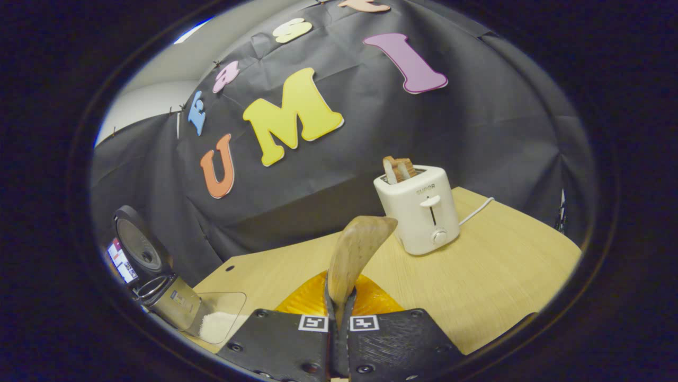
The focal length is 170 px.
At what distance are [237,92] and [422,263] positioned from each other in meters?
0.964

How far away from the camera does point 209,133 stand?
64.7 cm

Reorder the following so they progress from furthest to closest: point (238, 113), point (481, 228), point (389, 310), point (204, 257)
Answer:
1. point (204, 257)
2. point (238, 113)
3. point (481, 228)
4. point (389, 310)

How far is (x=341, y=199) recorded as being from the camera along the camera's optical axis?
59.1 centimetres

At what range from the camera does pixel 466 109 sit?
13.47 inches

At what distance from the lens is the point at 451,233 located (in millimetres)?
298

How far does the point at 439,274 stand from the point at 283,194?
0.579 metres

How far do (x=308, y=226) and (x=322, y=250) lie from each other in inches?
6.44

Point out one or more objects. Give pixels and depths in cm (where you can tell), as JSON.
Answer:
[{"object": "wooden spoon", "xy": [355, 255]}, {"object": "toaster", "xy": [421, 210], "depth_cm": 29.5}]

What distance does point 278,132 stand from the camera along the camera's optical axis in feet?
1.787

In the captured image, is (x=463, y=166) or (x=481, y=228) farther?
(x=463, y=166)

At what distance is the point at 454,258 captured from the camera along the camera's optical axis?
25.7cm

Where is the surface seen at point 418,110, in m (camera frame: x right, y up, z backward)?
(0.235, 0.318, -0.403)

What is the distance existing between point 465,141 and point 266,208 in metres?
0.786

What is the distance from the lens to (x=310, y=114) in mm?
490

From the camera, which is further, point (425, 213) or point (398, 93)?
point (398, 93)

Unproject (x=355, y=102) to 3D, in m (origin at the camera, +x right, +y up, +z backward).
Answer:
(0.051, 0.350, -0.439)

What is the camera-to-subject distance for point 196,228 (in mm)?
888
